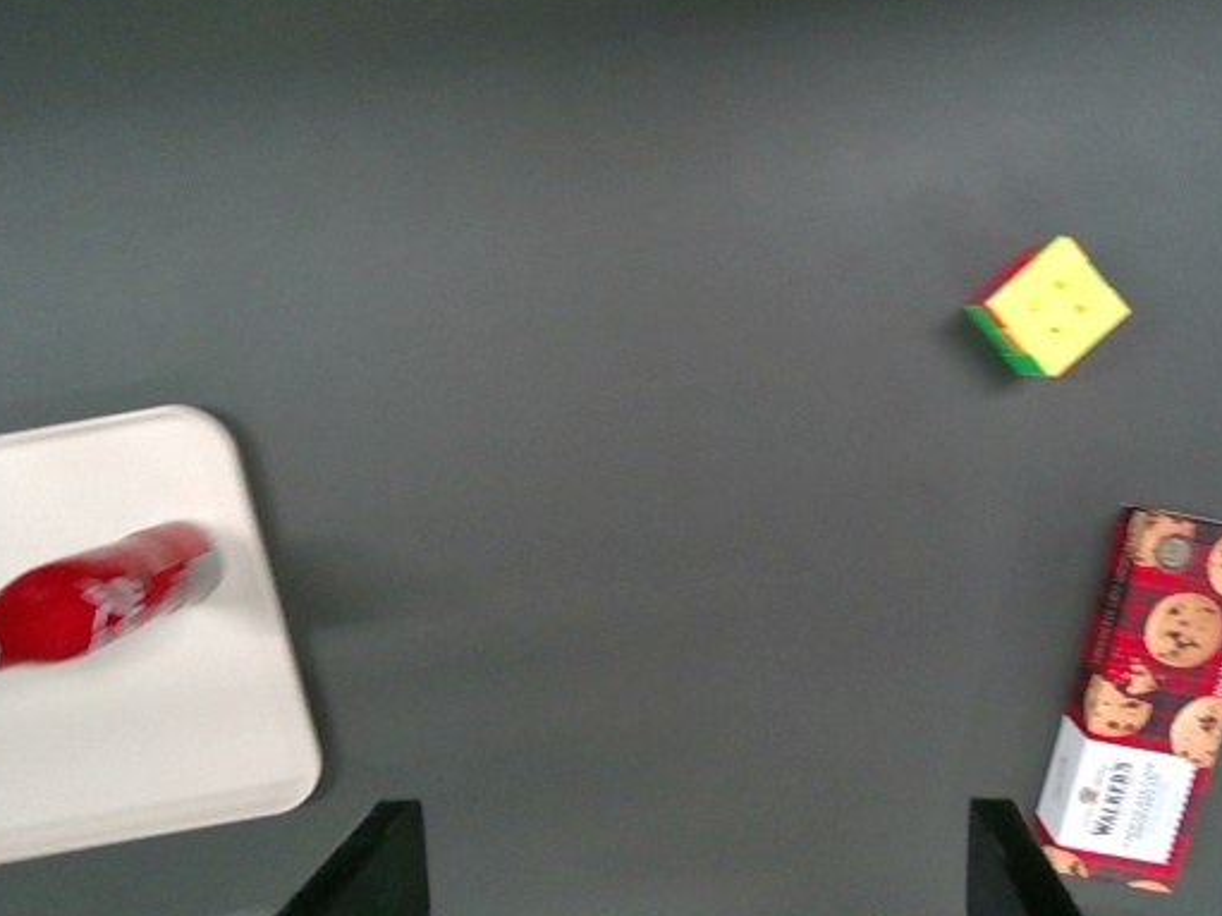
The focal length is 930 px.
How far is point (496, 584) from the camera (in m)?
0.586
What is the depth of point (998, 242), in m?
0.557
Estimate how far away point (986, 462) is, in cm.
58.1
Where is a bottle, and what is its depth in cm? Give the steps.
Pixel: (72, 606)
Endpoints: (72, 554), (103, 645)
Size in the image = √((103 - 72)² + (645 - 554)²) = 96 px
Real size ≈ 5.1 cm
Depth = focal length · real size / size in the image = 930 · 5.1 / 96 = 49.4 cm
